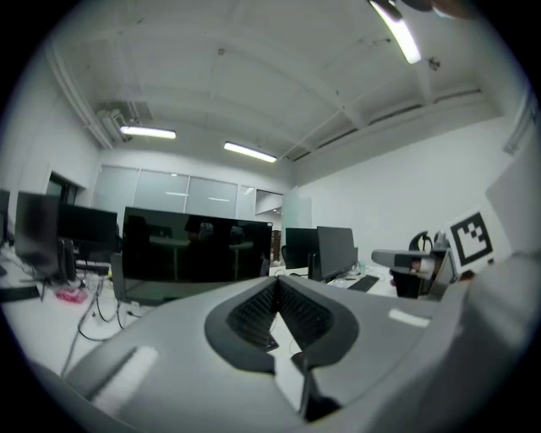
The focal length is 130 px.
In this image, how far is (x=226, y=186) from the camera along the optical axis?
9.502 ft

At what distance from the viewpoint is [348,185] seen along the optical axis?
90.68 inches

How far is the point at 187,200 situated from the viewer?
242.2cm

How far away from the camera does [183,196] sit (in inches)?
93.78

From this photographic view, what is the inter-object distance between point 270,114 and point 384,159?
2.394m

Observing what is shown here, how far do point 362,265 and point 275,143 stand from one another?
11.051 feet

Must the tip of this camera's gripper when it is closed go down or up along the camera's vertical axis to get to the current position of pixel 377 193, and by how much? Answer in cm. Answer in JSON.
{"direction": "up", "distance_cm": 43.2}

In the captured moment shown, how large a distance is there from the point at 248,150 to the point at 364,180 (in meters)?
2.347

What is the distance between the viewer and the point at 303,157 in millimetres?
3503

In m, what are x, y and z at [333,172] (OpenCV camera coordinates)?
(1.388, -0.965, 2.661)

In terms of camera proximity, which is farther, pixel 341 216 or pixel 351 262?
pixel 341 216

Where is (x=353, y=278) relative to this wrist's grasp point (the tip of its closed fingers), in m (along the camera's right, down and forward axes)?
(0.704, 0.505, 0.827)

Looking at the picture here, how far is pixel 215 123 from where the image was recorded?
8.080ft

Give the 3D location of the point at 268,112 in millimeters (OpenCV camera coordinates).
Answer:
(-87, -2140, 2210)

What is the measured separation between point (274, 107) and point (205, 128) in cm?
177.5

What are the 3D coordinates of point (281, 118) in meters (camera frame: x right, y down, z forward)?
(0.203, -2.105, 2.382)

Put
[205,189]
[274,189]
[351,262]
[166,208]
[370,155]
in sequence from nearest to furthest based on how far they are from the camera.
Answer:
1. [351,262]
2. [370,155]
3. [166,208]
4. [205,189]
5. [274,189]

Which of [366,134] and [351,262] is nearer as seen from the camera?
[351,262]

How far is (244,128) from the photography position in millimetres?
2687

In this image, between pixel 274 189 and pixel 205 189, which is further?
pixel 274 189

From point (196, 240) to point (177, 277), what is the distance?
16.2 centimetres

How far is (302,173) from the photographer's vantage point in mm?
3584

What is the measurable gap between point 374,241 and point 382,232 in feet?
0.666

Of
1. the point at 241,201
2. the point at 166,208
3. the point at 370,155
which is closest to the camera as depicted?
the point at 370,155

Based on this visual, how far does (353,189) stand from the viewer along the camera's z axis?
7.239ft

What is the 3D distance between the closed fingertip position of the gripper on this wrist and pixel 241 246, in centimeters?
44.0

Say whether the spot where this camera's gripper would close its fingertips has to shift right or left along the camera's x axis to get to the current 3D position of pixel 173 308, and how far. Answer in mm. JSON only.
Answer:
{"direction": "left", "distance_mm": 68}
